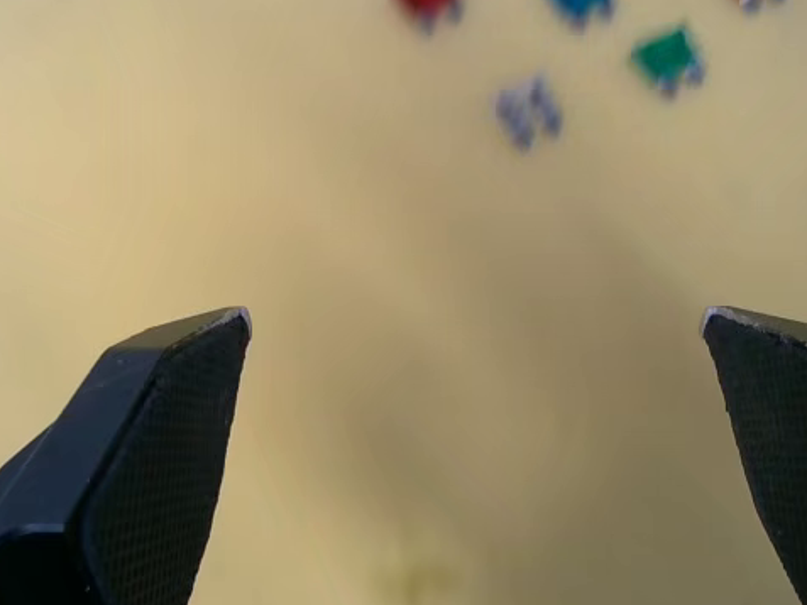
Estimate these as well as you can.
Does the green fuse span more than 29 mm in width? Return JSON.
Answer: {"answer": false}
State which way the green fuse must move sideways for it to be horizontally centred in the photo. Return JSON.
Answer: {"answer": "left"}
